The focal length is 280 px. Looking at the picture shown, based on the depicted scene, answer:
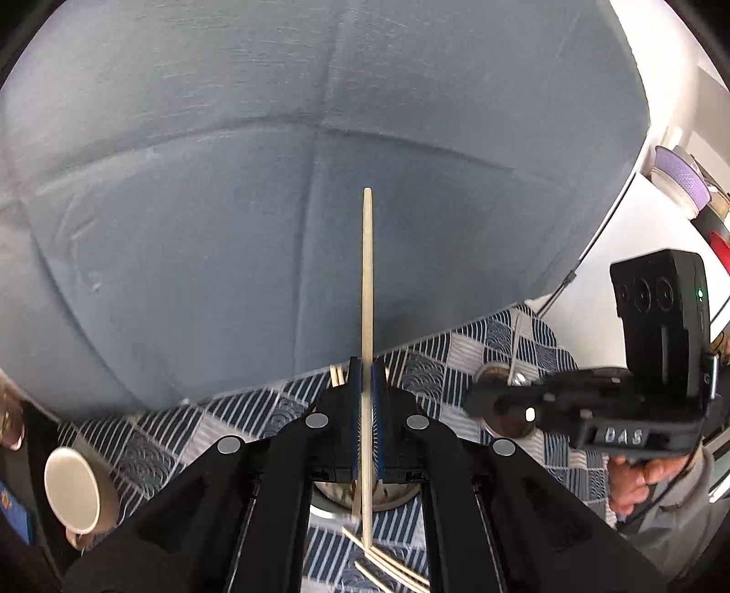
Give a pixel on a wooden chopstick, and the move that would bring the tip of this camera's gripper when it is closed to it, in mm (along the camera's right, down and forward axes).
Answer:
(367, 283), offset (2, -41, 6)

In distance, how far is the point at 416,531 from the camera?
0.827ft

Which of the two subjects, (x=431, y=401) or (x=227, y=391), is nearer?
(x=227, y=391)

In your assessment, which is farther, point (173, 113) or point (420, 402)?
point (420, 402)

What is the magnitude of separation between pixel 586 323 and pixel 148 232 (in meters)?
0.994

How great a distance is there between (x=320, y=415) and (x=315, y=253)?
0.478 feet

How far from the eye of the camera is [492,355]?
490mm

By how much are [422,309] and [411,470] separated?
315 millimetres

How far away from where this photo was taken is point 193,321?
197mm

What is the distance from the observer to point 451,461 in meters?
0.061

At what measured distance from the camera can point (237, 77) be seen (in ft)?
0.305

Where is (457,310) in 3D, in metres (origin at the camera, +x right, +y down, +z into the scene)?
(0.150, 0.021, 0.437)

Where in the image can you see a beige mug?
(75,491)

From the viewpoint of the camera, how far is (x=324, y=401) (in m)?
0.091

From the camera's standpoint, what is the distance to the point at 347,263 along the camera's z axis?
23.2 cm

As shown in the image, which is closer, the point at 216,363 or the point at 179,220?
the point at 179,220

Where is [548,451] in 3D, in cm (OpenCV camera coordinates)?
(32.5, 27.4, 36.2)

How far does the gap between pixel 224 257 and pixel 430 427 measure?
0.527ft

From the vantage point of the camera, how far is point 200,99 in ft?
0.302

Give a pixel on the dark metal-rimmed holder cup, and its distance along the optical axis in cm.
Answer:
(388, 495), 15.9 cm
